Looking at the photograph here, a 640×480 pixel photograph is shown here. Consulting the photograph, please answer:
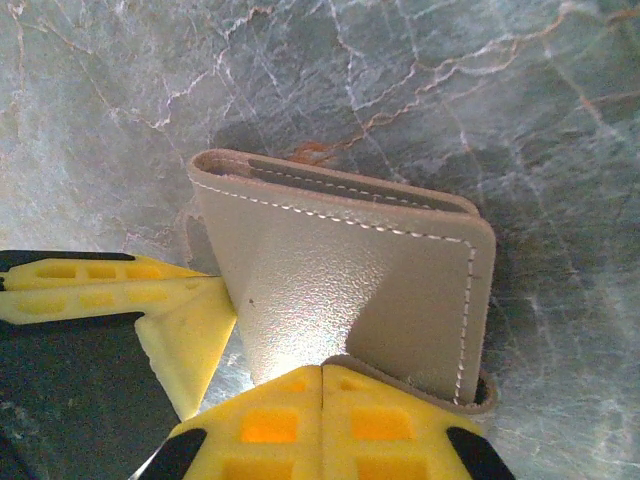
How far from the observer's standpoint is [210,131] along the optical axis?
108mm

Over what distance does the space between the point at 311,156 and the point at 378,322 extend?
41mm

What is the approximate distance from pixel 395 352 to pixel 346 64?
6.0 cm

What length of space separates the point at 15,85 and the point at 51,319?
0.442 feet

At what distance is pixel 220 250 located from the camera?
0.109 metres

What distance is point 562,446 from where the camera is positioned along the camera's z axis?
92mm

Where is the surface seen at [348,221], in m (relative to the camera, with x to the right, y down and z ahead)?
(0.005, -0.003, 0.076)

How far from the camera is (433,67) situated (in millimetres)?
66

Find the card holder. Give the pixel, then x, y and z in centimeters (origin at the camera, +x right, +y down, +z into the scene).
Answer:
(339,281), at (0.3, 1.0, 8.5)

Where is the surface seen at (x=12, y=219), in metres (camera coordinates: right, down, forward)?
(-0.234, -0.013, 0.291)

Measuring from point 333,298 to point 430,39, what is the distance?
0.180 ft

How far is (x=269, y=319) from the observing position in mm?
111

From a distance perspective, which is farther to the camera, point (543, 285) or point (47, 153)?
point (47, 153)

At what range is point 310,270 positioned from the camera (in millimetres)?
89

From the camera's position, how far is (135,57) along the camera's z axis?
11.1cm

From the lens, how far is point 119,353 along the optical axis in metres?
0.092

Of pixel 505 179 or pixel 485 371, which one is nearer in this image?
pixel 505 179

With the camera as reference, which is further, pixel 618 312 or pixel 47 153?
pixel 47 153
